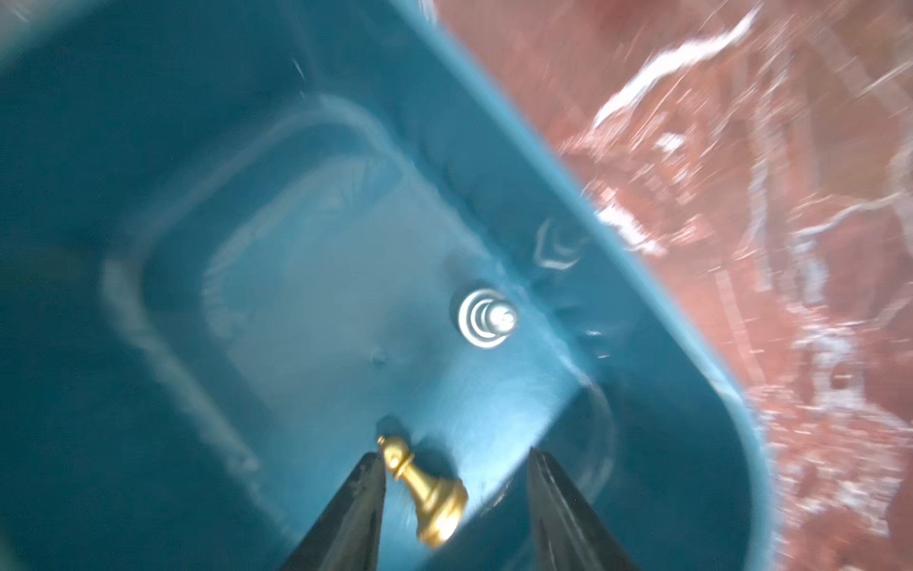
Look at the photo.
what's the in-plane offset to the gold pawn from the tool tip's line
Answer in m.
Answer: Left by 0.007 m, then down by 0.049 m
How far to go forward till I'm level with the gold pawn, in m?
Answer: Roughly 0.021 m
